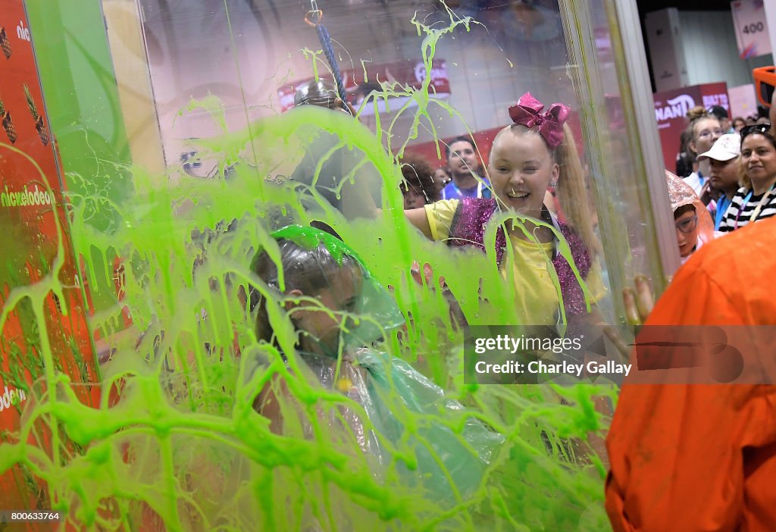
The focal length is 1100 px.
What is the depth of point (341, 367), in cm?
265.8
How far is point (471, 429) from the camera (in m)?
2.706
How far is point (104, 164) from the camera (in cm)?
266.7
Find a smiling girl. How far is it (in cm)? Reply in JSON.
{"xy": [533, 220], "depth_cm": 271.3}
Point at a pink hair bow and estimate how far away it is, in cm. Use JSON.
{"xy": [541, 119], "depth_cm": 270.5}
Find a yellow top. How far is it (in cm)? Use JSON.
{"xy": [523, 269], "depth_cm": 271.0}
